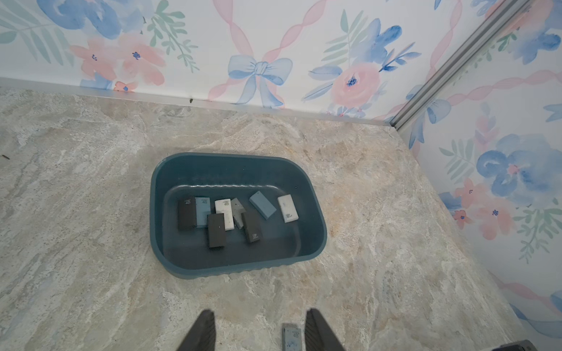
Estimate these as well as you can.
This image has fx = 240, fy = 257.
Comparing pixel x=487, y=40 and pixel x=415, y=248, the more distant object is pixel x=487, y=40.
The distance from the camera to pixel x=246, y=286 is 14 inches.
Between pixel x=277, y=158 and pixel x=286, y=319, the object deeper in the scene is pixel x=277, y=158.
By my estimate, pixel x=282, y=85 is 23 inches from the camera.
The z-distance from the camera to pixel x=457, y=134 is 27 inches.
